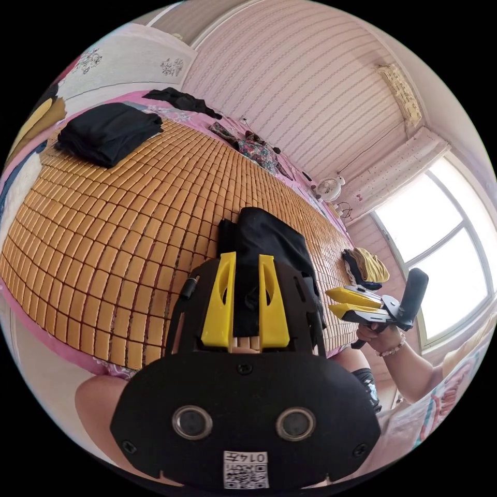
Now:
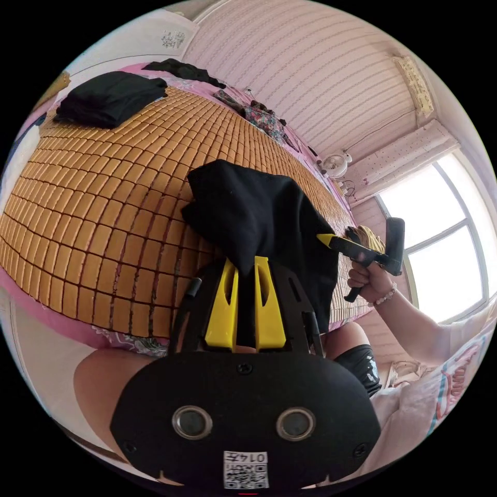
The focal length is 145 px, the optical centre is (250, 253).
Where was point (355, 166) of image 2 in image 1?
[349, 186]
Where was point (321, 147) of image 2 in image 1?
[315, 172]
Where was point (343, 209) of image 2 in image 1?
[339, 231]
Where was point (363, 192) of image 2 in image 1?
[359, 210]
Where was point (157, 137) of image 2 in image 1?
[150, 179]
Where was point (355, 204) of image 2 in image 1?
[351, 222]
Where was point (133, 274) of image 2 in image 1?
[128, 316]
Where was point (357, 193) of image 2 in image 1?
[353, 212]
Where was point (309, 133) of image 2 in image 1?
[303, 158]
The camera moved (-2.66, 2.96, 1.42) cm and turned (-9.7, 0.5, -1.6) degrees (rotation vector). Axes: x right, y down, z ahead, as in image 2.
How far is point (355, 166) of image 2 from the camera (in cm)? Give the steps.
In image 1: (349, 186)
Lens distortion: too large to triangulate
Estimated depth ~ 163.5 cm
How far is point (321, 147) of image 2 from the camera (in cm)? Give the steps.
In image 1: (315, 172)
Lens distortion: too large to triangulate
Estimated depth ~ 154.9 cm
